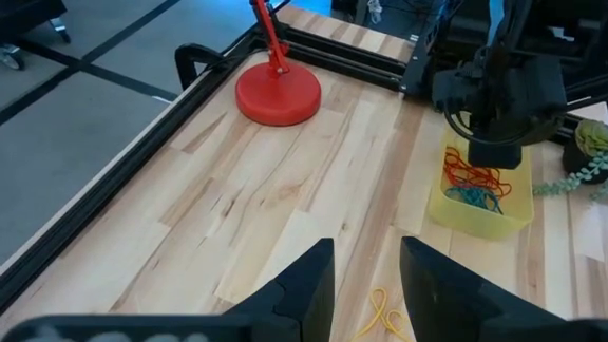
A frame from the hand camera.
What's the distance between the gripper's fingertips and the yellow translucent bin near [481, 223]? Report lengths in inches. Leave out the unit.
15.5

